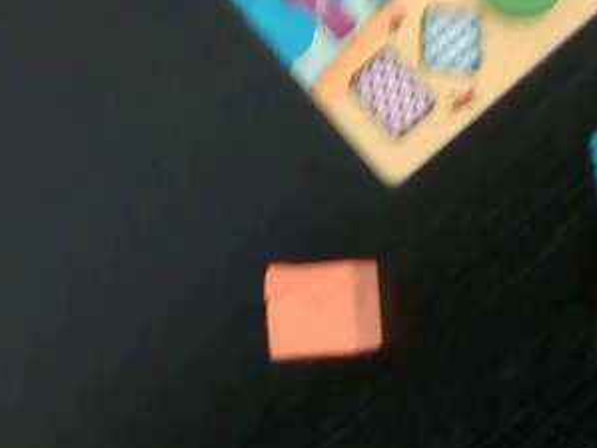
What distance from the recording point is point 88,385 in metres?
0.514

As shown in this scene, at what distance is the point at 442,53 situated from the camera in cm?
47.1

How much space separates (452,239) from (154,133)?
0.136 meters

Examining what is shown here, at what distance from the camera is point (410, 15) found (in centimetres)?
47.7

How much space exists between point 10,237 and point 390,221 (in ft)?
0.552

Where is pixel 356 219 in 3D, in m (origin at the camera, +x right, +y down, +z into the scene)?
(0.023, -0.002, 0.479)

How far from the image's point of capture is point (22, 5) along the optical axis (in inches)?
21.38

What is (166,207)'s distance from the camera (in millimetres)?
509

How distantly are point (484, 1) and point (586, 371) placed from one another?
147 mm

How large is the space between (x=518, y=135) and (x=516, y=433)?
112 mm

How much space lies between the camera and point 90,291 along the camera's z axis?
0.518 m

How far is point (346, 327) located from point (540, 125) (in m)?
0.106

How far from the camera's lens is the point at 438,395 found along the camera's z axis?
462mm

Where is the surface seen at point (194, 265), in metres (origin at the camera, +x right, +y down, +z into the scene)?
(-0.042, 0.017, 0.503)

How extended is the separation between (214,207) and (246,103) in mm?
45

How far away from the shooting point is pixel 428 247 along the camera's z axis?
46.8 cm

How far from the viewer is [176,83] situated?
51.3 centimetres

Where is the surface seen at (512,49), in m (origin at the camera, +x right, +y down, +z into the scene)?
(0.082, -0.068, 0.462)
